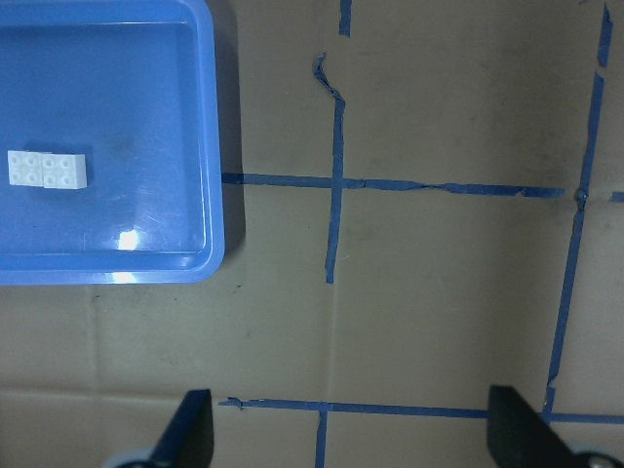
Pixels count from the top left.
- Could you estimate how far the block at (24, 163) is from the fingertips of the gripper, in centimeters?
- It's 40.3 centimeters.
